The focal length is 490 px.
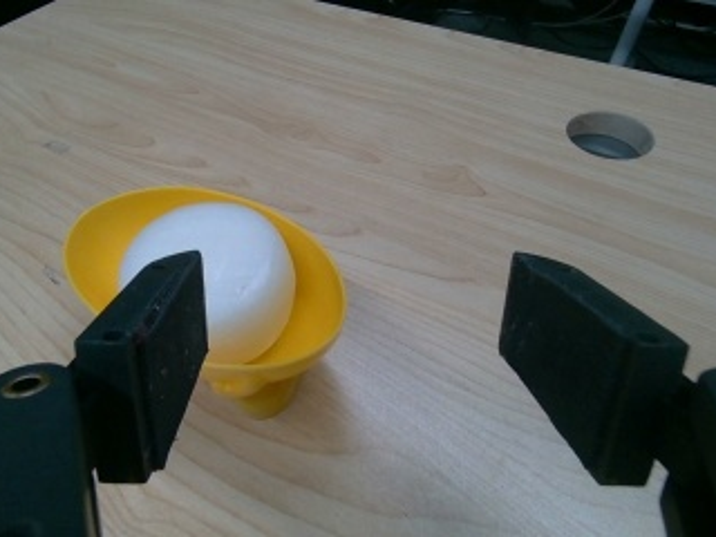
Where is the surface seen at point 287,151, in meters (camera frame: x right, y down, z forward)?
(-0.047, -0.077, 0.317)

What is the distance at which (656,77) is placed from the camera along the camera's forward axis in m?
0.364

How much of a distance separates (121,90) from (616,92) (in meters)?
0.367

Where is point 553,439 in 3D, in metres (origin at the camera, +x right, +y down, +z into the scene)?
(0.076, 0.067, 0.197)

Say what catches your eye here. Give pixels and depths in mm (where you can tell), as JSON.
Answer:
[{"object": "small yellow plastic footed cup", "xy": [316, 303], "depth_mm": 187}, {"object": "smooth white egg-shaped ball", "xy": [211, 278]}]

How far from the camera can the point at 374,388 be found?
0.691 feet

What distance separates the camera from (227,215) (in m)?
0.188

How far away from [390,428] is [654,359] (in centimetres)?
14.0

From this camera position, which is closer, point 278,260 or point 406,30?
point 278,260

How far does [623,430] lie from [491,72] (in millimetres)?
345

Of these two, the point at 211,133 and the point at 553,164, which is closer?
the point at 553,164

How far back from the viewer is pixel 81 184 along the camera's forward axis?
0.301 meters

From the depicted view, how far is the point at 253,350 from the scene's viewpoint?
0.175m

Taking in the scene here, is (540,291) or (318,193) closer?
(540,291)

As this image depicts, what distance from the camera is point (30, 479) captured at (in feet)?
0.159

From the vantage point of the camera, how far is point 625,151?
0.327 metres

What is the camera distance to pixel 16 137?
33.6 cm

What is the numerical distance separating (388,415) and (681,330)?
0.138m
